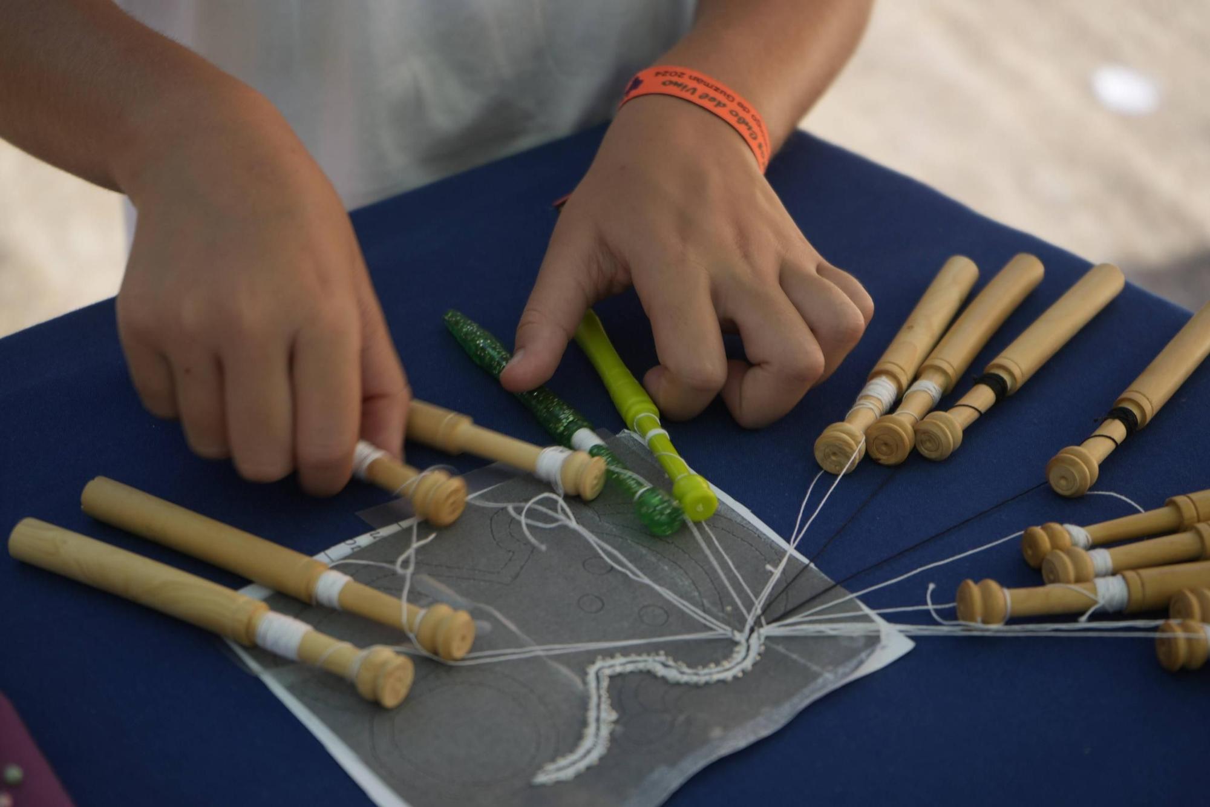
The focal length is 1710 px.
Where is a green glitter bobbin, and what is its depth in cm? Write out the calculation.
Position in the image: (570, 427)
Endpoints: (446, 313), (676, 528)
Apparent size = sqrt((676 - 446)^2 + (528 - 313)^2) = 315 px
Real size: about 8.6 cm
Distance = focal length * real size / apparent size = 1710 * 8.6 / 315 = 46.7 cm
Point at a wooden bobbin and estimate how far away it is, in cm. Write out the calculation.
Position in the image: (201, 606)
Endpoints: (12, 533), (408, 686)
Apparent size = sqrt((408 - 12)^2 + (686 - 533)^2) = 425 px
Real size: about 10.1 cm
Distance = focal length * real size / apparent size = 1710 * 10.1 / 425 = 40.6 cm
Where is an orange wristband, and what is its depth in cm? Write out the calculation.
Position in the image: (705, 101)
Endpoints: (640, 71), (767, 135)
Apparent size = sqrt((767 - 640)^2 + (135 - 71)^2) = 142 px
Real size: about 4.4 cm
Distance = focal length * real size / apparent size = 1710 * 4.4 / 142 = 53.0 cm
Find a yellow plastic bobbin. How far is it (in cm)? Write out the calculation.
Position in the image: (644, 418)
Endpoints: (581, 321), (706, 517)
Apparent size = sqrt((706 - 581)^2 + (517 - 321)^2) = 232 px
Real size: about 6.4 cm
Distance = focal length * real size / apparent size = 1710 * 6.4 / 232 = 47.2 cm
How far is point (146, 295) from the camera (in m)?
0.409
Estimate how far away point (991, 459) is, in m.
0.475
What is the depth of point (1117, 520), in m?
0.449
